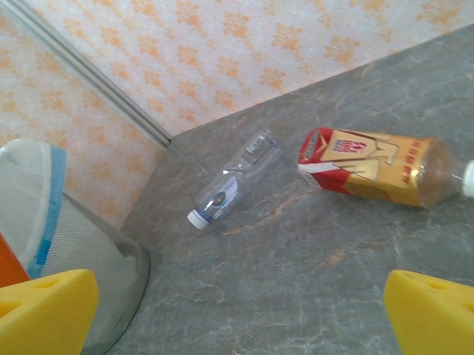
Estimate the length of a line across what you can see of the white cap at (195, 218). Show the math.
Real span ≈ 3.1 cm
Endpoints: (190, 213), (204, 227)
Apparent span = √((204 − 190)² + (227 − 213)²) = 20 px
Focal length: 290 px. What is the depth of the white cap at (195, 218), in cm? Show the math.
Depth = focal length × real span / apparent span = 290 × 3.1 / 20 = 45.0 cm
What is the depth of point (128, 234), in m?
0.641
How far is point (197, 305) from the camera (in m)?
0.387
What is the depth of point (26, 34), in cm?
66.2
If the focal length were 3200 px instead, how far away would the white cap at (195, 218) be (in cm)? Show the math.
Depth = focal length × real span / apparent span = 3200 × 3.1 / 20 = 496.0 cm
